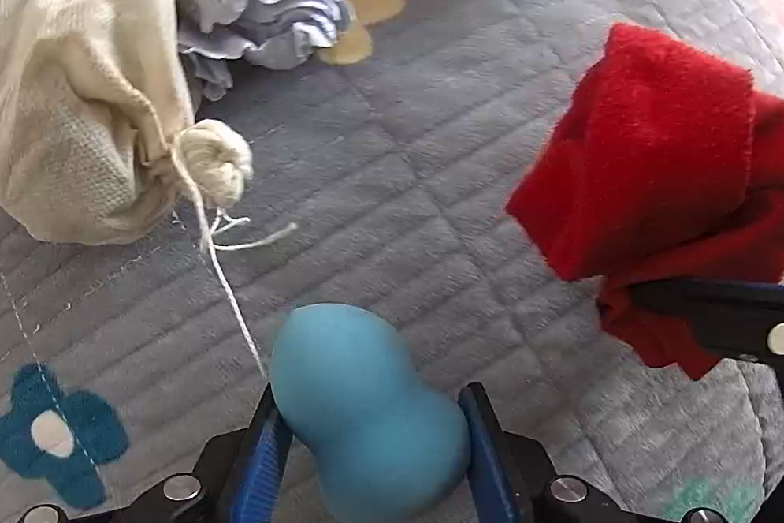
the blue gourd-shaped sponge @ <386, 442> real width: 30 mm
camera range to the cream drawstring bag @ <53, 71>: 86 mm
the blue gourd-shaped sponge @ <386, 442> depth from viewpoint: 98 mm
